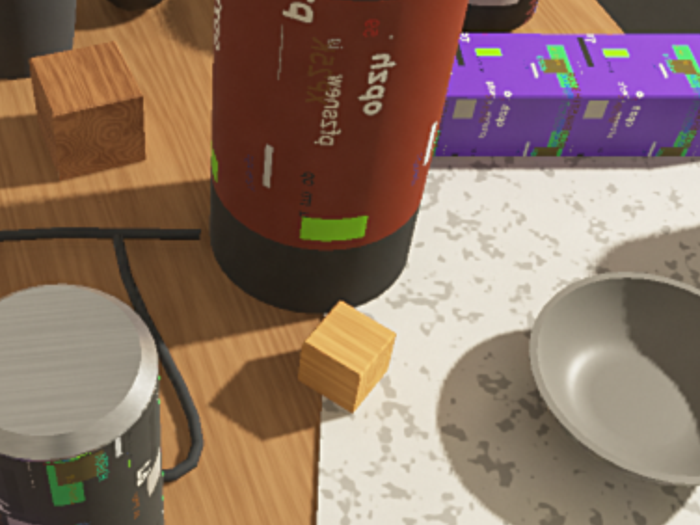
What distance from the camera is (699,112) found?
1.678ft

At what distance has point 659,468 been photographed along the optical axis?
0.41 metres

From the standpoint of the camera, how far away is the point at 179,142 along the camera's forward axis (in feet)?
1.66

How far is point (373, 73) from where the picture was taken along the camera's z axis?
352 millimetres

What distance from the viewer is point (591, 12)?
60.8cm

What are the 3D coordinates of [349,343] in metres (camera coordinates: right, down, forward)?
(-0.001, 0.030, 0.406)

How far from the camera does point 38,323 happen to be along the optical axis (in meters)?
0.27

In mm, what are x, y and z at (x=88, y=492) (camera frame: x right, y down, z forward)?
(-65, 57, 262)

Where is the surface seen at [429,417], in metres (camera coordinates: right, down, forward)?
(0.030, 0.060, 0.419)

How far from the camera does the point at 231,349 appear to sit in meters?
0.43

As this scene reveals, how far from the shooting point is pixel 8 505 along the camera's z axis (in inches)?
10.45

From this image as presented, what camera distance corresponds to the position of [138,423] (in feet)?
0.85
